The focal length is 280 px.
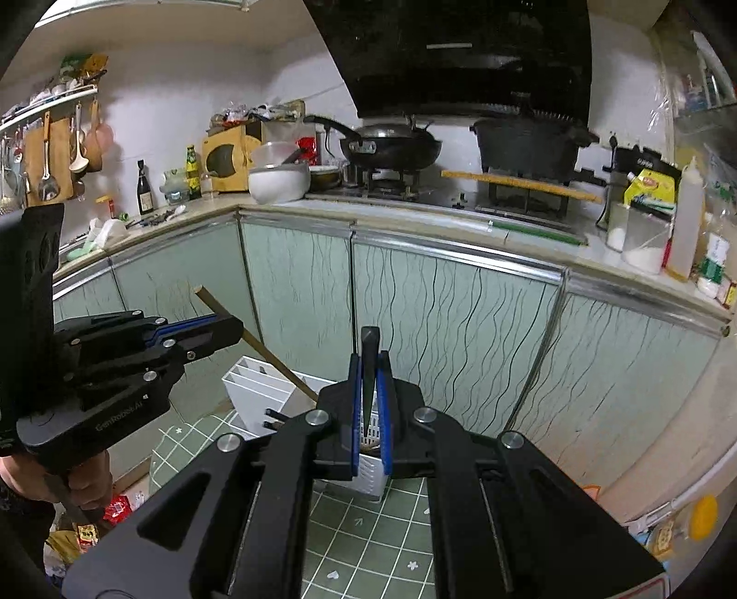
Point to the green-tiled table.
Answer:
(368, 543)

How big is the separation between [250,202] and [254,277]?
0.255m

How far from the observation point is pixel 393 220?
1.816 feet

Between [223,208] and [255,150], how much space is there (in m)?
0.205

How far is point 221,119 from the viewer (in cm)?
96.0

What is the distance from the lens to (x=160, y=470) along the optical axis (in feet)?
1.129

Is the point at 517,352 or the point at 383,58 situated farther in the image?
the point at 383,58

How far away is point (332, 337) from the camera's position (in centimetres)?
79.9

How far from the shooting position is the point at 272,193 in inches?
28.33

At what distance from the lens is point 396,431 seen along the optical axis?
0.076 meters

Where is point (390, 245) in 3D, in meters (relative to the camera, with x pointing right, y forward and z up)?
(0.052, 0.575, 0.101)

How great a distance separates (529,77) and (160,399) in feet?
3.354

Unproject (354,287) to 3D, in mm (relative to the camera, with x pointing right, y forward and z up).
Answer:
(-27, 678, 18)

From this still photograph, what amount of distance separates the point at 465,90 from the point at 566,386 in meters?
0.921

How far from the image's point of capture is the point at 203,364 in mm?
847

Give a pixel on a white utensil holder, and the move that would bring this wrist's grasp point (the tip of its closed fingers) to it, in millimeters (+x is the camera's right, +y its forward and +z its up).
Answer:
(258, 392), offset (-138, 200, -88)

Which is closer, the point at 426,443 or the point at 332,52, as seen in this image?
the point at 426,443

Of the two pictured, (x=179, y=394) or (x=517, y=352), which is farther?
(x=179, y=394)

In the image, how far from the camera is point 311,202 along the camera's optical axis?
71.0 centimetres
